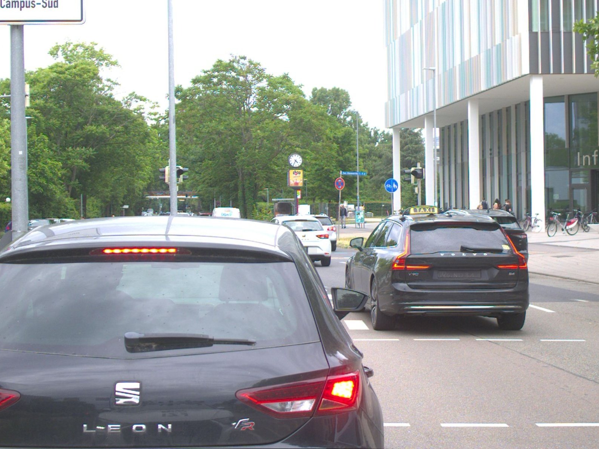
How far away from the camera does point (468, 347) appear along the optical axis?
14233mm

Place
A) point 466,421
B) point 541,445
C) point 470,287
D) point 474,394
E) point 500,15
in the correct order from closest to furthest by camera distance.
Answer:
1. point 541,445
2. point 466,421
3. point 474,394
4. point 470,287
5. point 500,15

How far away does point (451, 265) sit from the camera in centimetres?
1454

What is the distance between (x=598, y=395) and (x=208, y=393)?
700 cm

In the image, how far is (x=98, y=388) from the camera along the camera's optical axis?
4097mm

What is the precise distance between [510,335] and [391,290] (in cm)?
156

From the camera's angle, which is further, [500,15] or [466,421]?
[500,15]

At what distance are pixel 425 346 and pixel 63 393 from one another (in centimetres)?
1049

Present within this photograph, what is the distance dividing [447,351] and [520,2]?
57.2m

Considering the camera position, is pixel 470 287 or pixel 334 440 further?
pixel 470 287

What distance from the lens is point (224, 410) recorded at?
4041 mm

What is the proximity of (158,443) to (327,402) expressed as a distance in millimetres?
555

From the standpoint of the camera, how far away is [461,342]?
14.7 metres

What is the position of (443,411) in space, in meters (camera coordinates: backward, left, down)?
(-9.59, -1.07, 1.38)

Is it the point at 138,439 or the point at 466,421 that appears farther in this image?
the point at 466,421

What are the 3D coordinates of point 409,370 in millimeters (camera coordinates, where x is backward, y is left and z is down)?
(-11976, -1018, 1356)

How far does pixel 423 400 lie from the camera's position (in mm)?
10078

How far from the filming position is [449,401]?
10.2m

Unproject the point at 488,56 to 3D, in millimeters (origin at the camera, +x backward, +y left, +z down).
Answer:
(-76030, -11188, -9879)

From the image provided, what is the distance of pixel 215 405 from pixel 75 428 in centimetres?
45

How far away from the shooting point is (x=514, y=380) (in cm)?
1137

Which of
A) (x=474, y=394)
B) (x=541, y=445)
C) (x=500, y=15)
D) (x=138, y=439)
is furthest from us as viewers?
(x=500, y=15)

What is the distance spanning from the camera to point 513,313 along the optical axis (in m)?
14.4
